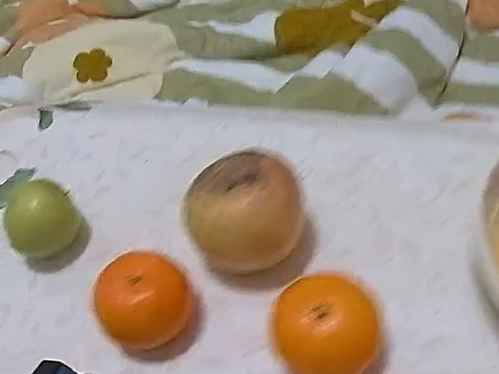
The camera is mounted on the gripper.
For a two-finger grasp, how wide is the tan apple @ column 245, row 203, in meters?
0.065 m.

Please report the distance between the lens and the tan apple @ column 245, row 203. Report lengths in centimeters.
27.1 cm.

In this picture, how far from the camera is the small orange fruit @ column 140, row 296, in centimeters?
26.2 cm.

